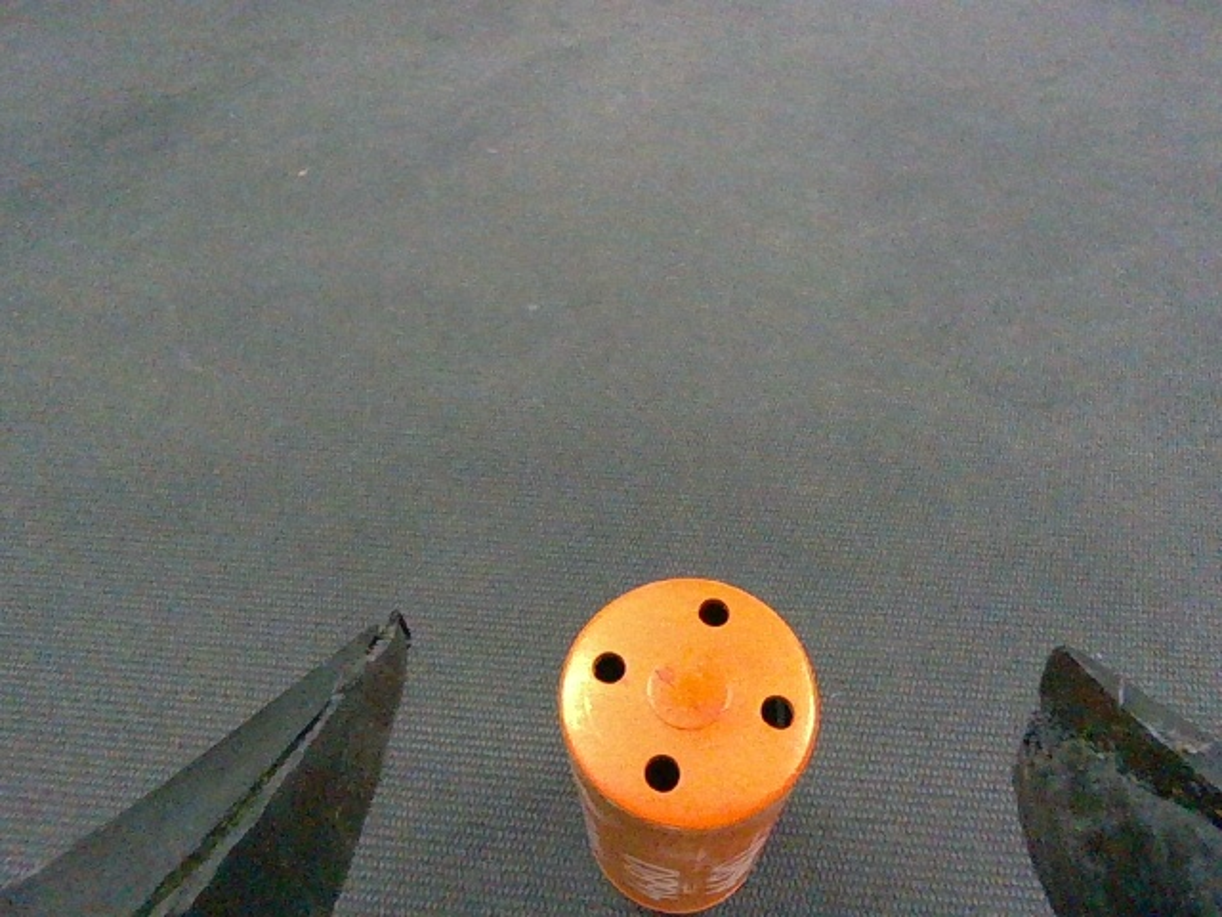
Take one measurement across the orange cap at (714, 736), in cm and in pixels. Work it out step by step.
Real size ≈ 4.2 cm
Endpoints: (573, 773), (819, 710)
Size in the image = sqrt((819 - 573)^2 + (773 - 710)^2) = 254 px
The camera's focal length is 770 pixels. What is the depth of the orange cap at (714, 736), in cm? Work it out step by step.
Depth = focal length * real size / size in the image = 770 * 4.2 / 254 = 12.7 cm
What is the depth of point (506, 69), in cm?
51.8
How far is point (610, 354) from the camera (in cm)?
31.3
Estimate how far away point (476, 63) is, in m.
0.527
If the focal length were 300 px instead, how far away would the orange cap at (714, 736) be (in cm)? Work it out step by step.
Depth = focal length * real size / size in the image = 300 * 4.2 / 254 = 5.0 cm
